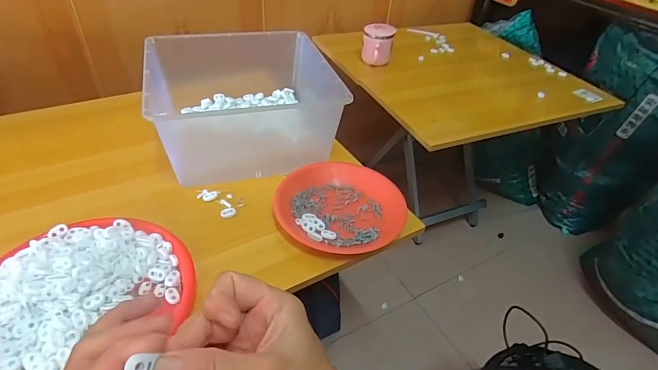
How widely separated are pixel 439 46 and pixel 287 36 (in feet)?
1.717

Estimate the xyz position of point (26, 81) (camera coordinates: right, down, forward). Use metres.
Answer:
(-0.665, -0.228, 0.860)

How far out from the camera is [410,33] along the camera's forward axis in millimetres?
1111

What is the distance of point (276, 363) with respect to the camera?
0.715 feet

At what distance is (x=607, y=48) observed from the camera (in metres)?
1.016

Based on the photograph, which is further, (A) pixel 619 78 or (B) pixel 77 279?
(A) pixel 619 78

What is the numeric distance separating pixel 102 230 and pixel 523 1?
49.91 inches

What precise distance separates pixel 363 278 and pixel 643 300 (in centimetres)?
66.2

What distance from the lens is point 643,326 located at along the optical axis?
37.42 inches

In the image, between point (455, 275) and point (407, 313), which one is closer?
point (407, 313)

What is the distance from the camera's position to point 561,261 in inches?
44.39

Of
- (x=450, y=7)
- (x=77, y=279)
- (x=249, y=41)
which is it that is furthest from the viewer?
(x=450, y=7)

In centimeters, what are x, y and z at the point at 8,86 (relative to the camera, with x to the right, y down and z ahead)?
(-69.7, -21.3, 85.2)

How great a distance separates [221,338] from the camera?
0.250 meters

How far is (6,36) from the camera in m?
0.802

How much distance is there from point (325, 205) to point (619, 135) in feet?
2.890

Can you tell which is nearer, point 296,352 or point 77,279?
point 296,352

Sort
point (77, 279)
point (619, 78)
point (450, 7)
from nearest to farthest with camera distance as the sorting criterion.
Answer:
point (77, 279), point (619, 78), point (450, 7)

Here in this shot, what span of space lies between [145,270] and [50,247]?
11.3cm

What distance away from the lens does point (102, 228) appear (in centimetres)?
50.0

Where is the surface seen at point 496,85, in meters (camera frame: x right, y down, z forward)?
(0.479, -0.284, 1.121)

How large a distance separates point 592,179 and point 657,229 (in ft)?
1.034

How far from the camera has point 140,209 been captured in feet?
1.868
